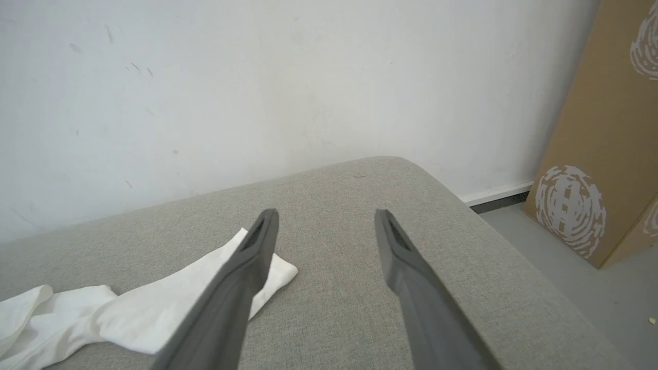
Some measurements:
### Now determine: the surface at (585, 209) or the surface at (180, 301), which is farther from the camera?
the surface at (585, 209)

### Now determine: the surface at (151, 80) or the surface at (113, 200), which is farther from the camera?
the surface at (113, 200)

### Now determine: the surface at (521, 176) or the printed cardboard box at (606, 154), which is farther from the camera?
the surface at (521, 176)

### Now determine: the grey floor at (591, 288) or the surface at (285, 308), which is farther from the camera?
the grey floor at (591, 288)

